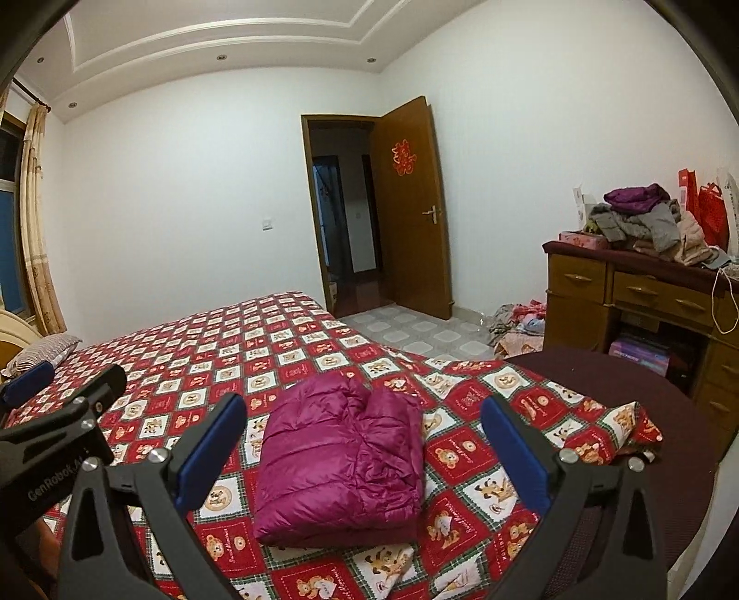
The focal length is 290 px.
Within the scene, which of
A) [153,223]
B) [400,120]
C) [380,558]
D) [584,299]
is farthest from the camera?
[400,120]

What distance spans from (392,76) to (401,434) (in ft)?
10.443

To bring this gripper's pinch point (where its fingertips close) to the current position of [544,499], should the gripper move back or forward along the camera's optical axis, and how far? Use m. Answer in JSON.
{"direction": "back", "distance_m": 0.071}

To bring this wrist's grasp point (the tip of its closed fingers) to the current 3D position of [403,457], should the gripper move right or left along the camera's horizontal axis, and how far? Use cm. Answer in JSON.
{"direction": "right", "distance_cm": 4.8}

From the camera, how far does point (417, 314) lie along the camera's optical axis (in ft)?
8.448

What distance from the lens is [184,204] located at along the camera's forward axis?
1.776 m

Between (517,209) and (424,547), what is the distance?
2.041 m

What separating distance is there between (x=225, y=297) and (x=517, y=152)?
2442 millimetres

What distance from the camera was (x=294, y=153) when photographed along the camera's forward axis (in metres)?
2.014

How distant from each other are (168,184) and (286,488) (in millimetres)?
2356

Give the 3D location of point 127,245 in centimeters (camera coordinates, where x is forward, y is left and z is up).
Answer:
(164.4, 188.6, 55.2)

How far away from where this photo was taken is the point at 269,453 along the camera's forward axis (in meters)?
0.330

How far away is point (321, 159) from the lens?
2.432 metres

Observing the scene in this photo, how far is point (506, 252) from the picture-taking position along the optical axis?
1886 mm

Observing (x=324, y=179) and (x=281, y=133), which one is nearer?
(x=281, y=133)

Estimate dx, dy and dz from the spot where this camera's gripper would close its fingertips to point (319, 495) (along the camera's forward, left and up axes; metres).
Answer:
(0.117, 0.045, -0.149)

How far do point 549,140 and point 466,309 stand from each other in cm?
150.6

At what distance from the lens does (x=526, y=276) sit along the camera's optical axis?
5.858 feet

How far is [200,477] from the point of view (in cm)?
7.1

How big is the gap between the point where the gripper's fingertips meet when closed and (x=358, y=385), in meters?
0.331

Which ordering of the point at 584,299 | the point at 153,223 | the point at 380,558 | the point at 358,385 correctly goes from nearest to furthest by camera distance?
the point at 380,558 < the point at 358,385 < the point at 584,299 < the point at 153,223

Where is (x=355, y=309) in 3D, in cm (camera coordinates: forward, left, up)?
(291.2, 6.5, 5.6)

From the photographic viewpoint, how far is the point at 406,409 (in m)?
0.398

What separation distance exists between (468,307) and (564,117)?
1737mm

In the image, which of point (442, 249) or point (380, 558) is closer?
point (380, 558)

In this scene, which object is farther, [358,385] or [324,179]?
[324,179]

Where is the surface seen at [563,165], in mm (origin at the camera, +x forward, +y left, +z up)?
(1224, -1229, 906)
